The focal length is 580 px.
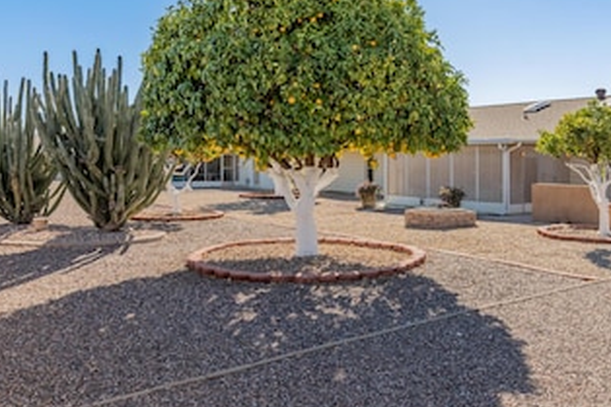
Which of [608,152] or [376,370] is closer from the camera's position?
[376,370]

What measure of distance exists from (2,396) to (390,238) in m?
9.44

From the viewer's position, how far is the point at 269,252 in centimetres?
1016

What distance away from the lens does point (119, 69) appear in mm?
11656

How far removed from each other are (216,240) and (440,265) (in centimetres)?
496

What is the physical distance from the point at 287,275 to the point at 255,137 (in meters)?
1.94

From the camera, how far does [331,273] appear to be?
8.10 m

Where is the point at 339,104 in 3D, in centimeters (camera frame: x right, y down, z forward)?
(46, -131, 758)

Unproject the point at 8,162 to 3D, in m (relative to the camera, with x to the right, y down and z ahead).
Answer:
(-6.82, -0.95, 13.70)

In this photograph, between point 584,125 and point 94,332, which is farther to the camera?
point 584,125

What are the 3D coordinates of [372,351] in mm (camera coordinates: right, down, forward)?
(614, 1330, 5191)

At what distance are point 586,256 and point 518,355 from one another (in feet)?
19.8

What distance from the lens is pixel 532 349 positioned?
517 cm

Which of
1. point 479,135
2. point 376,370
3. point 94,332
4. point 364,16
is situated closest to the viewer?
point 376,370

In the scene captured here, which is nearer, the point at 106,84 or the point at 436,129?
the point at 436,129

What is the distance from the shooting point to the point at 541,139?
1253 centimetres

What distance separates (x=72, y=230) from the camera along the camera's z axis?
13.0 meters

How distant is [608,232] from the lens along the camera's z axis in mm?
12054

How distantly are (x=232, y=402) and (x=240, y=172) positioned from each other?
31594 mm

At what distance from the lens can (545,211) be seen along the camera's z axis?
16.3 metres

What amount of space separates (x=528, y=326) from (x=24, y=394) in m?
4.64

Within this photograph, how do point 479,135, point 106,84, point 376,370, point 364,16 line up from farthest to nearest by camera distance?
point 479,135 > point 106,84 > point 364,16 > point 376,370

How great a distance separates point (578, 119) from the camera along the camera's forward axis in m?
11.8
